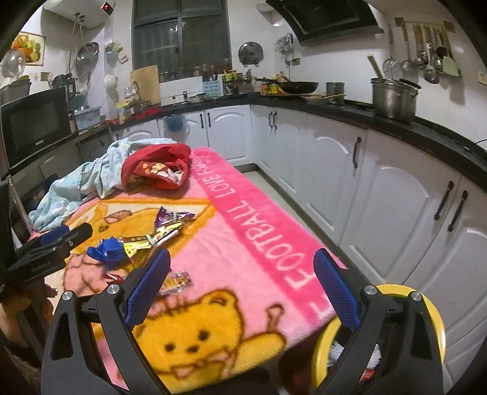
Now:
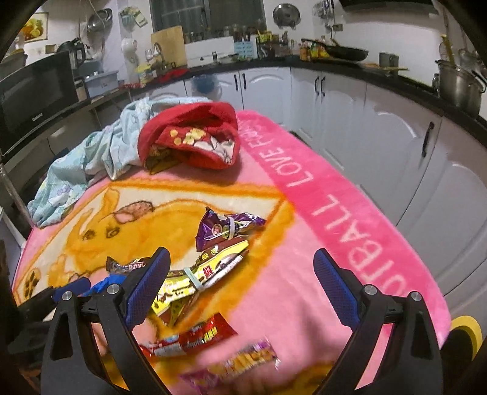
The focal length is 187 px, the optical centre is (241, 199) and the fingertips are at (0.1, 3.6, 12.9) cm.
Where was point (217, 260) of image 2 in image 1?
[164, 231]
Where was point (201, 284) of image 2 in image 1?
[154, 242]
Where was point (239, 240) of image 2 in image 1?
[177, 222]
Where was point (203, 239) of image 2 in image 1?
[158, 224]
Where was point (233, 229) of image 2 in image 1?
[175, 218]
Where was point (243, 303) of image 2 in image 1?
[177, 255]
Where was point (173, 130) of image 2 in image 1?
[145, 164]
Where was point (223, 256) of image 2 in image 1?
[167, 229]
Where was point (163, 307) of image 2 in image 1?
[133, 252]
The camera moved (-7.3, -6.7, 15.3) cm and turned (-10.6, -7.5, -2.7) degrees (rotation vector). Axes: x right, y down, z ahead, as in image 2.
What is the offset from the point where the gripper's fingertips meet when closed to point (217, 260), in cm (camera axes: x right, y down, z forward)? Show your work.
Match in image 1: (164, 231)
Lens distortion: small
Corrected for the turn = (164, 231) rotated by (10.6, 7.5, 2.7) degrees = (192, 193)
Parallax in y = 193 - 260 = -67 px
Pixels from centre = 193 - 199 = -6 px
Depth = (focal length * move down - pixels from centre * move ahead) / parallax = (187 * (-6.7) - (-6) * 15.3) / (-67) = (-1252.9 - (-91.8)) / (-67) = -1161.1 / (-67) = 17.3 cm
Right of the camera: about -2.4 cm
Down from the camera: about 5.9 cm
Offset = (right, down, depth) - fingertips = (-2.4, 5.9, 17.3) - (0.1, 3.6, 12.9) = (-2.5, 2.3, 4.4) cm
Would the fingertips close on that exact spot? no
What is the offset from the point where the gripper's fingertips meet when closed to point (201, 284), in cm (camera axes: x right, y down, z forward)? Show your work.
Match in image 1: (154, 242)
Lens distortion: large, but it has little effect on this depth
Corrected for the turn = (154, 242) rotated by (10.6, 7.5, 2.7) degrees = (183, 202)
Parallax in y = 202 - 284 = -82 px
Pixels from centre = 202 - 199 = 3 px
Depth = (focal length * move down - pixels from centre * move ahead) / parallax = (187 * (-6.7) - 3 * 15.3) / (-82) = (-1252.9 - 45.9) / (-82) = -1298.8 / (-82) = 15.8 cm
Right of the camera: about -3.8 cm
Down from the camera: about 7.9 cm
Offset = (right, down, depth) - fingertips = (-3.8, 7.9, 15.8) - (0.1, 3.6, 12.9) = (-3.9, 4.3, 2.9) cm
Would the fingertips close on that exact spot? no
